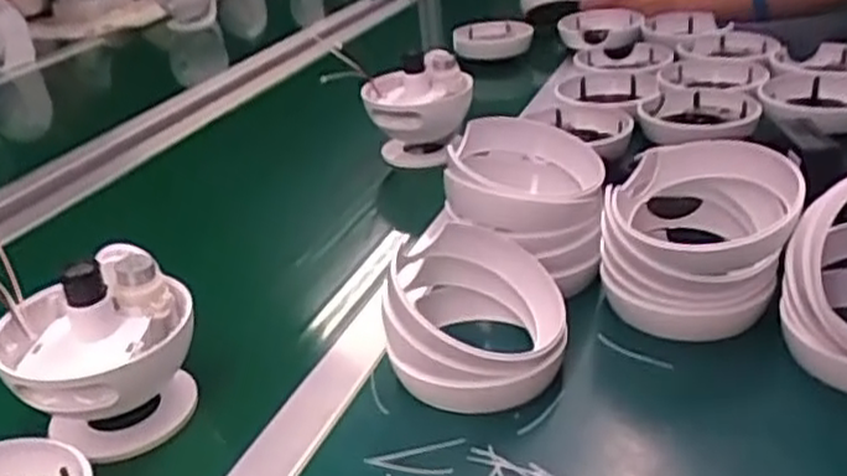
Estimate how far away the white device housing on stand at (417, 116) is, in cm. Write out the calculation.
Edges: (432, 48), (432, 167)
Physical span ≈ 12.7 cm
Span in pixels = 167 - 48 = 119 px
Focal length ≈ 820 px
Distance from the camera = focal length * physical span / span in pixels = 820 * 12.7 / 119 = 87.5 cm
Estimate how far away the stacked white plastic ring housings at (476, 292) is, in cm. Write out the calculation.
Edges: (387, 296), (563, 296)
Physical span ≈ 11.4 cm
Span in pixels = 563 - 387 = 176 px
Distance from the camera = focal length * physical span / span in pixels = 820 * 11.4 / 176 = 53.1 cm
